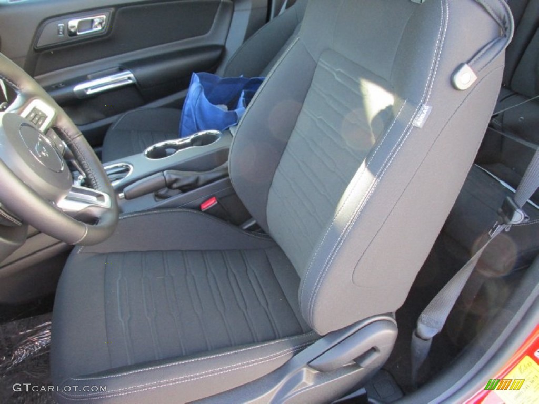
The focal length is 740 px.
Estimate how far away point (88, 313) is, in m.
1.513
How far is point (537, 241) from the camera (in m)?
1.451
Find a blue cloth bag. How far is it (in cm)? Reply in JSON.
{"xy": [215, 102], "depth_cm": 212.7}
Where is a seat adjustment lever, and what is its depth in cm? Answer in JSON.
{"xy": [360, 348], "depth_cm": 142.6}
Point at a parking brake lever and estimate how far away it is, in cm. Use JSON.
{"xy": [175, 181], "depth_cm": 176.7}
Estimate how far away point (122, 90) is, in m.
2.344
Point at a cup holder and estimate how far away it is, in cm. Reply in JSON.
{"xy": [181, 144], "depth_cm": 191.2}
